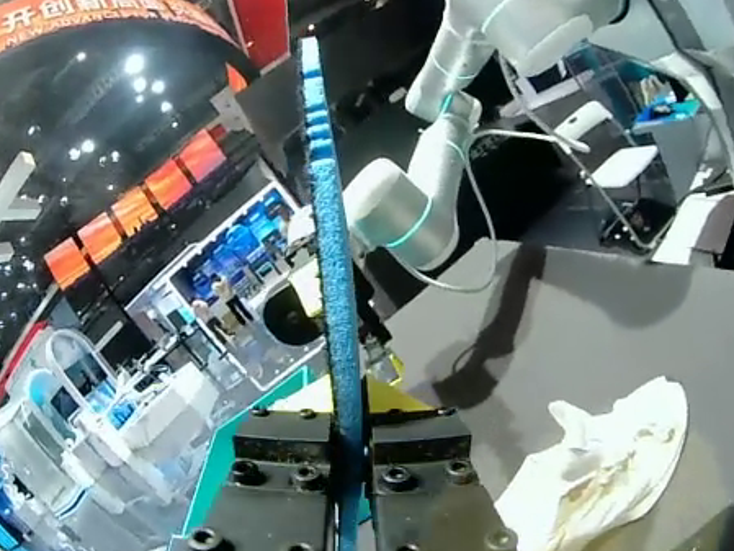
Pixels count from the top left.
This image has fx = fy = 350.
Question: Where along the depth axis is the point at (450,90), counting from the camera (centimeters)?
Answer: around 52.1 centimeters

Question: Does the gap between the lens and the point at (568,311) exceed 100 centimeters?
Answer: nope

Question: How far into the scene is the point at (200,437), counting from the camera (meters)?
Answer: around 3.836 meters

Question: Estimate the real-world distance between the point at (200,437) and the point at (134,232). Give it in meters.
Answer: around 3.987 meters

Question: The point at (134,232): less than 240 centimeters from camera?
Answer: nope

